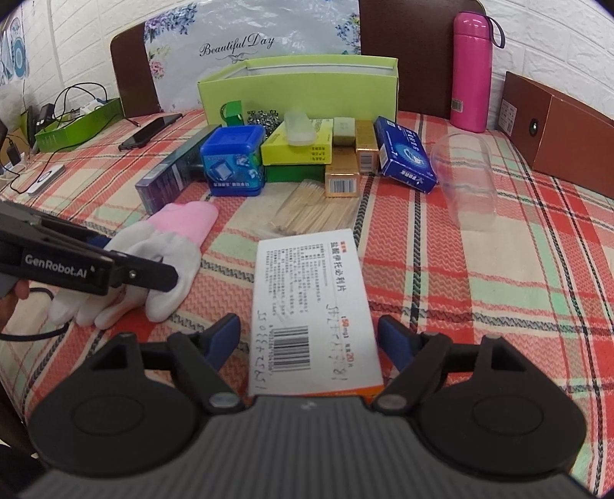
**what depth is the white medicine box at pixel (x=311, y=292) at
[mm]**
164 millimetres.

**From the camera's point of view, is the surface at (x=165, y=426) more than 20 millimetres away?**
Yes.

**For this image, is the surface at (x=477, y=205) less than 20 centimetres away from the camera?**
No.

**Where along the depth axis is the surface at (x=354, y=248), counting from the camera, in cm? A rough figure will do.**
18 centimetres.

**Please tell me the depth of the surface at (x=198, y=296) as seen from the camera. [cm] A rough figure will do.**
19 centimetres.

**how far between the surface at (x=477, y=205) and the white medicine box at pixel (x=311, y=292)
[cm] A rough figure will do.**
20 centimetres.

